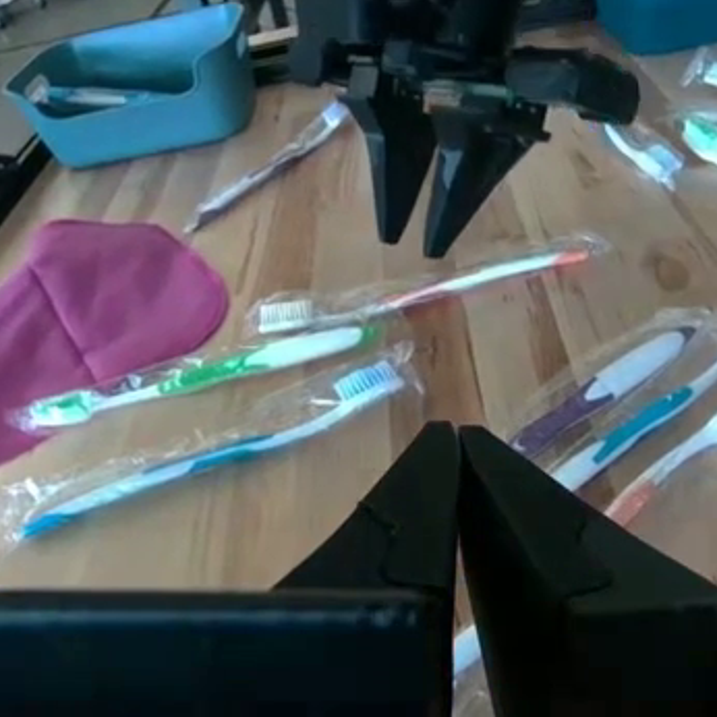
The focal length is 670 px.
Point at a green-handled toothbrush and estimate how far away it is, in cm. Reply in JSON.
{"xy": [65, 409], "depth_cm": 35.6}
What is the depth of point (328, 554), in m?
0.065
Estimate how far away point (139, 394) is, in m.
0.359
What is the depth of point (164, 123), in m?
0.578
